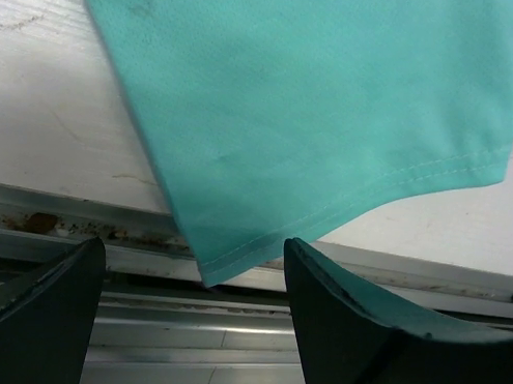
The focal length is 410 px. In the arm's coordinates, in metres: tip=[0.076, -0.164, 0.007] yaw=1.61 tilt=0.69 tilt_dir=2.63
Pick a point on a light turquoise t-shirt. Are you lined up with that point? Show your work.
Light turquoise t-shirt: at (311, 85)
Where the gripper would land, going straight down: (193, 245)
Error right in the image ≈ 0.041 m
Error up in the image ≈ 0.056 m
Image right, in the arm's axes = (cos(yaw), sin(yaw)) = (cos(1.61), sin(1.61)) = (-0.039, 0.999)
Image up, in the arm's axes = (-sin(yaw), cos(yaw)) = (-0.999, -0.039)
Move = error right * image right + error up * image up = 0.041 * (-0.039, 0.999) + 0.056 * (-0.999, -0.039) = (-0.058, 0.039) m
New position = tip + move = (0.076, -0.164) + (-0.058, 0.039) = (0.018, -0.125) m
Length of the move = sqrt((-0.058)^2 + 0.039^2) = 0.070 m
Lined up (within 0.02 m)? 0.070 >= 0.02, so no
